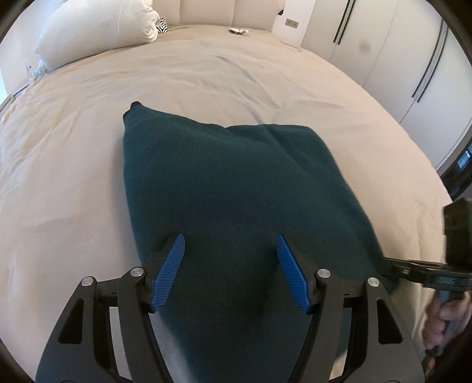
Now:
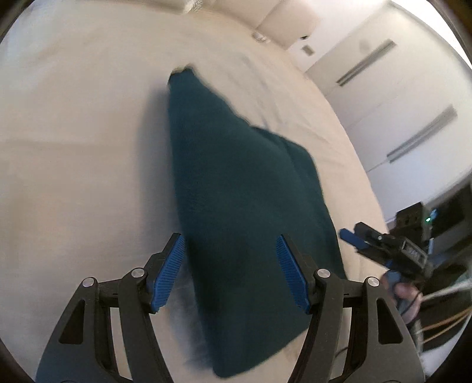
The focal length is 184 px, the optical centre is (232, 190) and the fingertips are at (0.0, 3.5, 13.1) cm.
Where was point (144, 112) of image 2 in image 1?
[115, 163]
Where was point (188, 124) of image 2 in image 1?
[145, 156]
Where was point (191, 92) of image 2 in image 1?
[146, 122]
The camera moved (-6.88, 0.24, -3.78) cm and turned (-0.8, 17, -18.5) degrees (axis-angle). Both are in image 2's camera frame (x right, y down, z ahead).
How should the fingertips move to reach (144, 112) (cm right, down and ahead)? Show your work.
Match in image 1: (115, 163)
Lens distortion: too large to triangulate
Estimated depth ~ 17.6 cm
Right of the camera ~ -9.9 cm
Down from the camera ~ -8.8 cm
Offset = (right, down, depth) - fingertips = (-9.9, -8.8, 17.6) - (0.0, 3.5, 13.1) = (-9.9, -12.3, 4.5) cm
If I closed now, would that point be between the fingertips? no
